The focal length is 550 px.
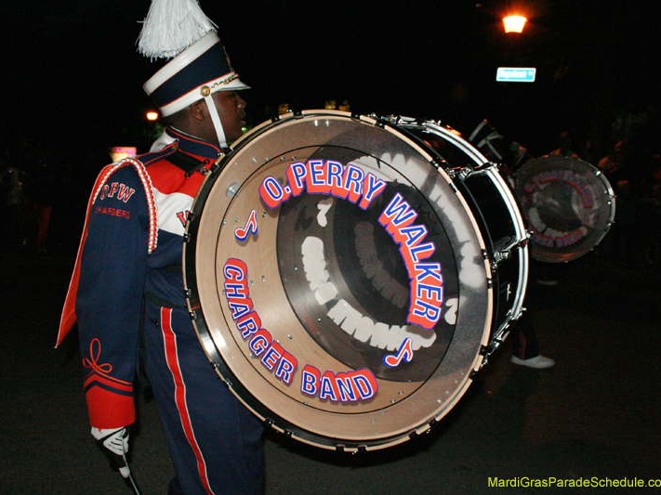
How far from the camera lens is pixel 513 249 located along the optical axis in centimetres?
175

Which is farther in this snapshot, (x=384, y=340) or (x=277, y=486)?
(x=277, y=486)

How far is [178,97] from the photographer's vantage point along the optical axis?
1930 millimetres

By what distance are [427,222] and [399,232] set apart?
0.39 feet

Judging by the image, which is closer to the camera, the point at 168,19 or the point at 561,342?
the point at 168,19

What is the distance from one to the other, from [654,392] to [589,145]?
1210 cm

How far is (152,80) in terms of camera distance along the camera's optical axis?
1944 mm

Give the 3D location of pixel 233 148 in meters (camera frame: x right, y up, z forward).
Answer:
(-0.30, 0.31, 1.69)

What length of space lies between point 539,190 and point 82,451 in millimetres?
4599

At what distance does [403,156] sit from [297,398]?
834 millimetres

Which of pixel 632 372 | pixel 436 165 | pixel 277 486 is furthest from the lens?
pixel 632 372

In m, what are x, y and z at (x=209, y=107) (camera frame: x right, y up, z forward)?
(-0.43, 0.50, 1.95)

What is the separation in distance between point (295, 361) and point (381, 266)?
1.82 ft

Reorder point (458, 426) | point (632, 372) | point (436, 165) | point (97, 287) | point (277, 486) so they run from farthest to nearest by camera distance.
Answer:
point (632, 372) → point (458, 426) → point (277, 486) → point (97, 287) → point (436, 165)

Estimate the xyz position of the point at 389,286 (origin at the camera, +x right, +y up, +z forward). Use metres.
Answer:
(0.23, -0.15, 2.14)

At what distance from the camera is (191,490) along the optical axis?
1895 mm

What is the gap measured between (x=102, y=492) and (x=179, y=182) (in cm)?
197

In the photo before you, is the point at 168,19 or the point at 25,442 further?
the point at 25,442

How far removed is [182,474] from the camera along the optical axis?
190cm

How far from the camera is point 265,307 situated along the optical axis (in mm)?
2050

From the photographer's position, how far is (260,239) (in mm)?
2080

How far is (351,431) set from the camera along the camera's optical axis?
1.62 m

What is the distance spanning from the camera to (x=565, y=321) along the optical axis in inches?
235
